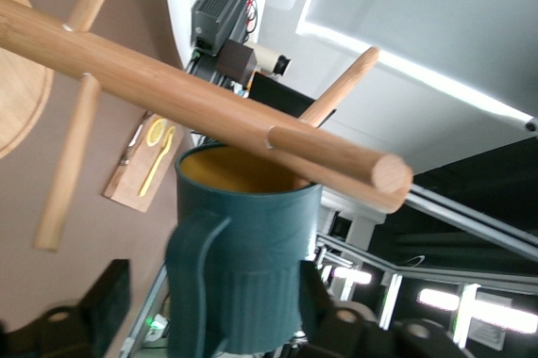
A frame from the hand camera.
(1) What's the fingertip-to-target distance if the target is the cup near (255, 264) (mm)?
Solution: 19
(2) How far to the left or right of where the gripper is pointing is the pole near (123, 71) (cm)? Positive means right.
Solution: -4.2
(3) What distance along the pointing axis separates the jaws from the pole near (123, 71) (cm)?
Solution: 0.9
